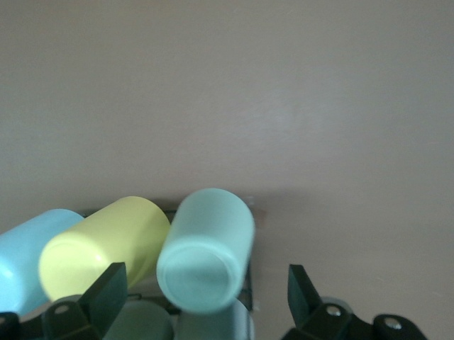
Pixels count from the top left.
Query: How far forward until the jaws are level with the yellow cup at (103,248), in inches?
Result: 0.8 in
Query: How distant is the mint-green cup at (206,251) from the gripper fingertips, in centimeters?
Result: 1.5 cm
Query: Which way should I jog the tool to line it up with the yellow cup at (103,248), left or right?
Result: left
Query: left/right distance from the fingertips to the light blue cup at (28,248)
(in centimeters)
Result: 13.7 cm left
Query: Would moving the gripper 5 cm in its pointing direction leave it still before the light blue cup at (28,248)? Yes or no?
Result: no
